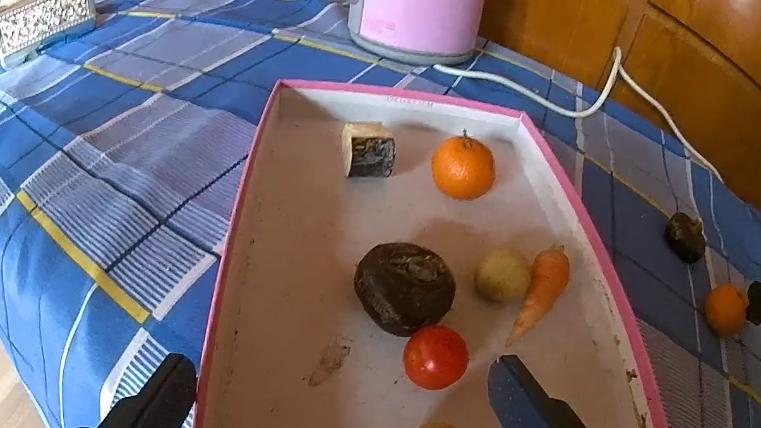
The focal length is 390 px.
Q1. Which half of the frame is the worse place to drop a tool that must not touch the carrot, left or right?
A1. right

Q2. To get the dark round root sliding away from the carrot, which side of it do I hit, left or right, camera view?
A2. right

Q3. Suppose the dark cut chunk gets towed away from the pale round fruit seen at (501, 274). Which side of the dark cut chunk is at the front, left or right?
A3. left

Q4. Would nudging the camera leftward bring the checked cloth seen at (91, 160) closer to the middle of the view?
A4. yes

Q5. In the camera image, which way does the gripper travel when it goes straight from the dark cut chunk over to the pale round fruit seen at (501, 274): left or right?
A5. right

Q6. To centre the checked cloth seen at (91, 160) in a zoomed-in view, which direction should the image itself be dragged, right or left?
A6. right

